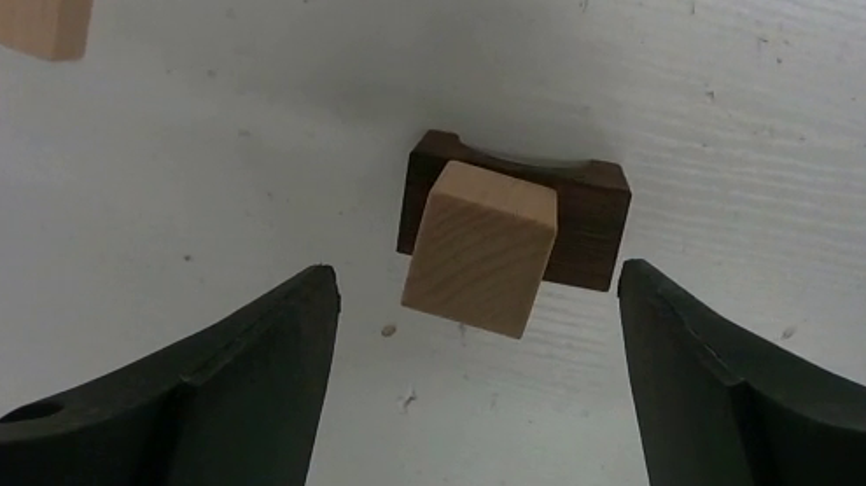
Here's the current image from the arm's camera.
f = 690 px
I'm aiming for the dark brown notched block at pixel (593,221): left or right from here?
A. left
B. right
B
Would the hand remain short of the dark brown notched block at pixel (593,221) following a 3 inches forward move along its axis?
A. No
B. Yes
A
What forward distance along the gripper's axis separates the fingertips from the pale tan cube at pixel (481,247)?
0.3 inches.
